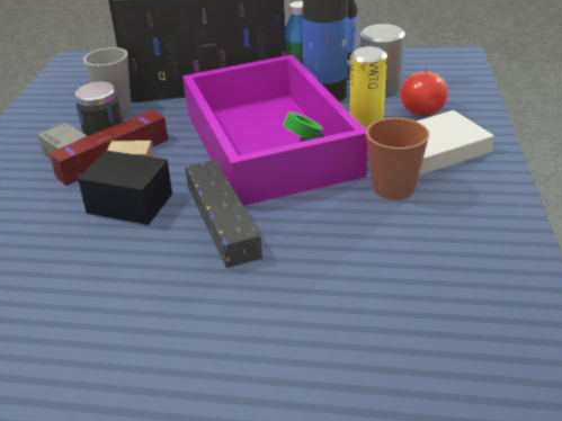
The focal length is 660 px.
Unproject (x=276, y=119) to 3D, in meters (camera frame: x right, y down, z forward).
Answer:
(-0.008, -0.155, 1.115)

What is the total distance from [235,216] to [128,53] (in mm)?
463

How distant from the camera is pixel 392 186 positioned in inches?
35.73

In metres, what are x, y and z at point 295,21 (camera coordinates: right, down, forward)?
(0.026, -0.333, 1.148)

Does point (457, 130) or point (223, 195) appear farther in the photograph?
point (457, 130)

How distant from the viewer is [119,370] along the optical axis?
69.6cm

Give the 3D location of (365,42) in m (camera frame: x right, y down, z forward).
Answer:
(0.144, -0.287, 1.121)

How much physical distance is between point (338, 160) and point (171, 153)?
279 millimetres

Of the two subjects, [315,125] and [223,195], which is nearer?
[223,195]

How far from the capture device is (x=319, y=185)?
3.118 ft

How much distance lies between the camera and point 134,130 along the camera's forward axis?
3.352ft

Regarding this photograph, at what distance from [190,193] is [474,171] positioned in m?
0.41

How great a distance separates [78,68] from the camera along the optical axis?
4.388 ft

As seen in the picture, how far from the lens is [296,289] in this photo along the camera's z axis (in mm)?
788

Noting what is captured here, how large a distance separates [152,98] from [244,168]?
1.278 feet

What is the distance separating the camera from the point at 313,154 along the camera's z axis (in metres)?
0.92

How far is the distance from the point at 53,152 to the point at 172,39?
1.014 ft

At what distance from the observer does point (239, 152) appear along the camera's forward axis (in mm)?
1034

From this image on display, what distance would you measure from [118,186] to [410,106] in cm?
49.8

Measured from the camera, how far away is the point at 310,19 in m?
1.07
